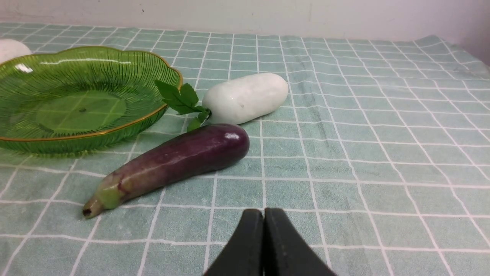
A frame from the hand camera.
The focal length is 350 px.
> What does the eggplant measure across? Roughly is fine.
4 centimeters
> Actual length of the eggplant, please. Roughly is fine.
15 centimeters
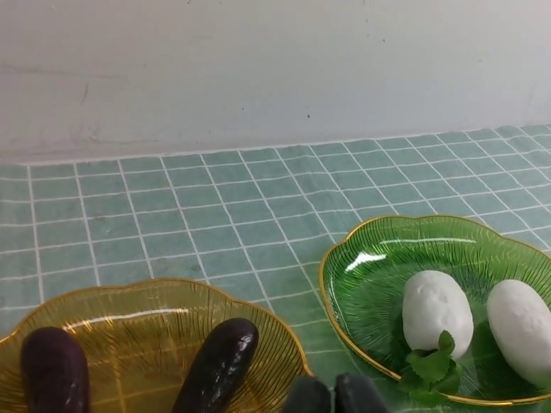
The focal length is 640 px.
> What does the radish measure across? Roughly is fine.
5 centimeters
